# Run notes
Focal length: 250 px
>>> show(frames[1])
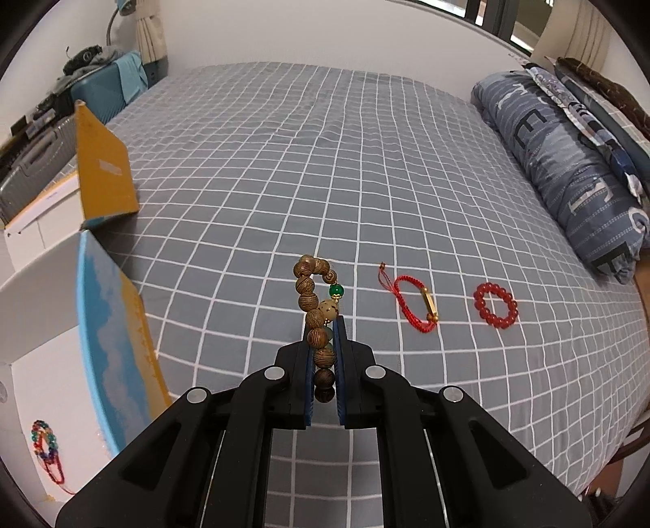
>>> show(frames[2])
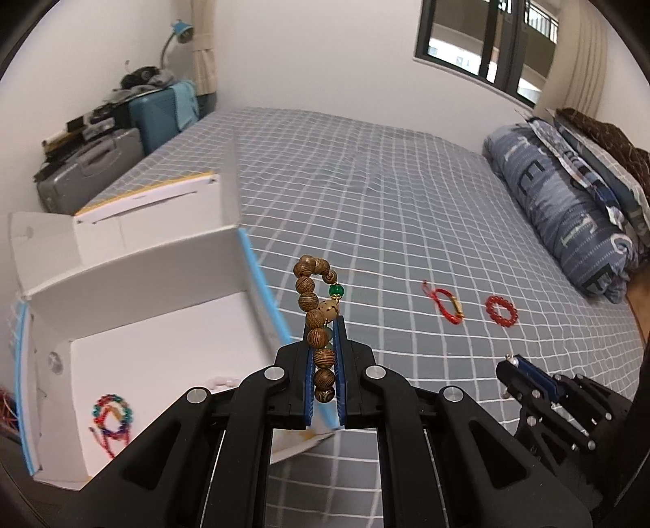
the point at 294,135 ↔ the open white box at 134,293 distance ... 845 mm
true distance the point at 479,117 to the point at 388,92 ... 474 mm
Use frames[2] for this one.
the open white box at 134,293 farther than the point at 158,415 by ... 39 mm
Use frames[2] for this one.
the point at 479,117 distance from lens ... 889 mm
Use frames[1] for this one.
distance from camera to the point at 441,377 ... 223 mm
